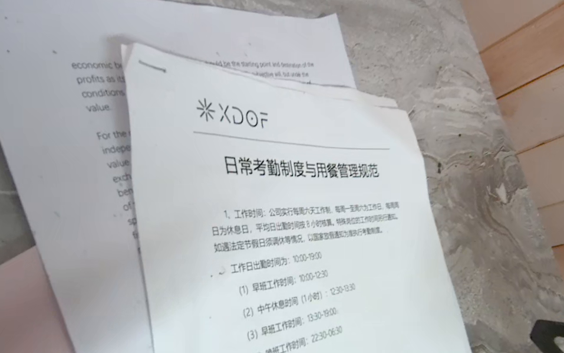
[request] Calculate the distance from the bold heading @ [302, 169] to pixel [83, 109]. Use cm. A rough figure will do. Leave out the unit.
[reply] 12
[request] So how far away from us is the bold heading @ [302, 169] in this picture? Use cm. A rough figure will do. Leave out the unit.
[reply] 23
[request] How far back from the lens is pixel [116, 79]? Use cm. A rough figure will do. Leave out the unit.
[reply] 18
